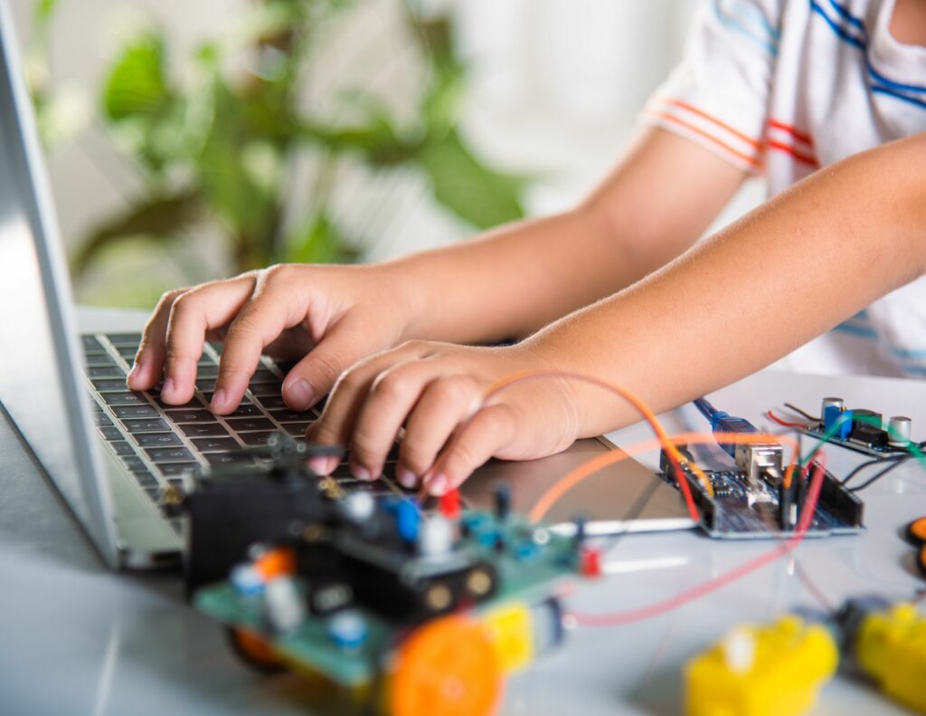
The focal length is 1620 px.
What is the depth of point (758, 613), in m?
0.495
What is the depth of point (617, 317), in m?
0.623
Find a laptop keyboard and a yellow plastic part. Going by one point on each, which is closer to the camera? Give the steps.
Laptop keyboard: at (192, 422), depth ≈ 63.4 cm
Yellow plastic part: at (511, 634), depth ≈ 43.9 cm
Compare the depths: 43.9 < 63.4
Closer: yellow plastic part
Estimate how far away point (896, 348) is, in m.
0.847
